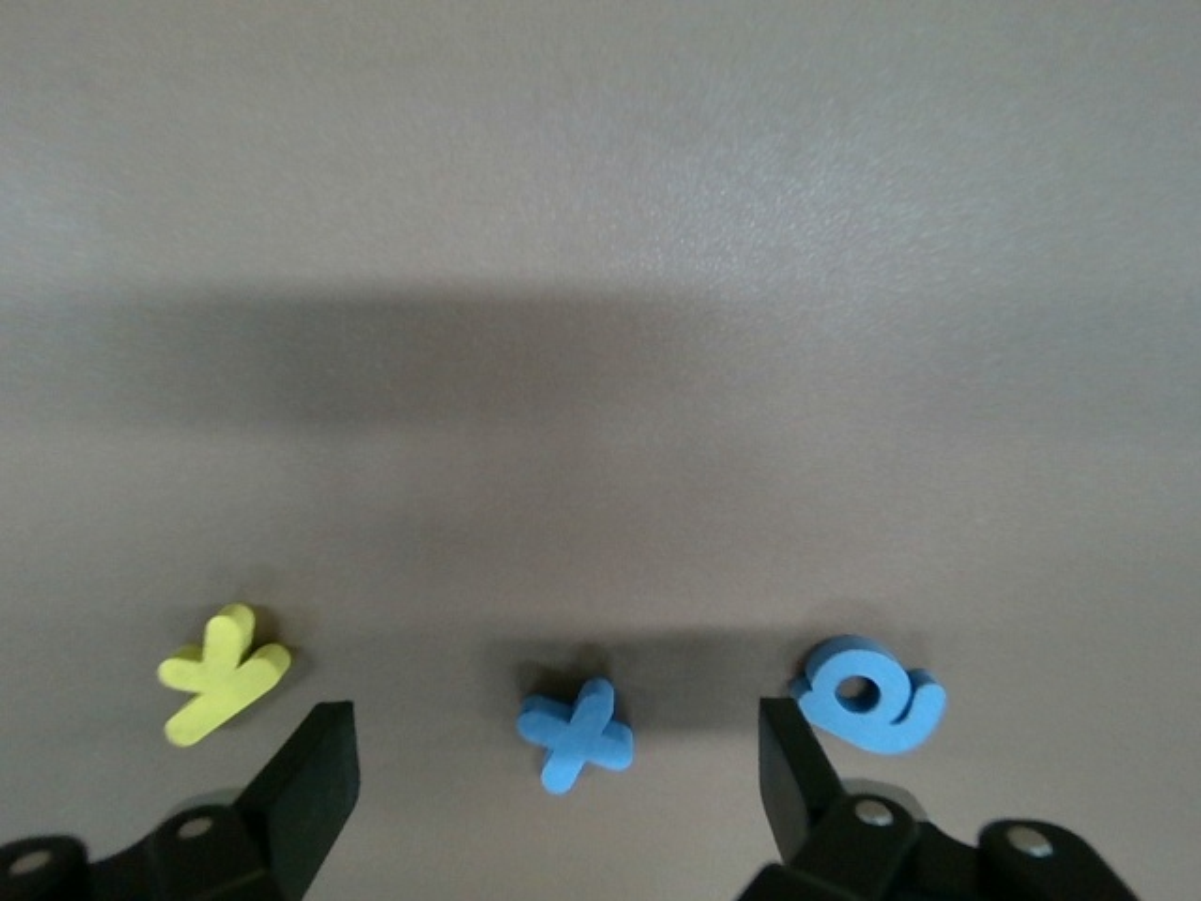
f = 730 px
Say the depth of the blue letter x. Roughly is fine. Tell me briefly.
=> Approximately 175 mm.
